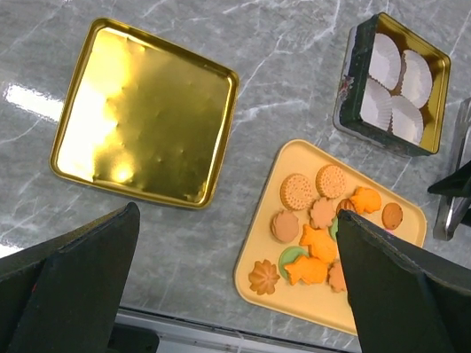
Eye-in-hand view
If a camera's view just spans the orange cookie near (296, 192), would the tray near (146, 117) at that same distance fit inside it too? no
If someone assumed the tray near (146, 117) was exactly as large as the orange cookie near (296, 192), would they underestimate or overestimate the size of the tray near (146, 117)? underestimate
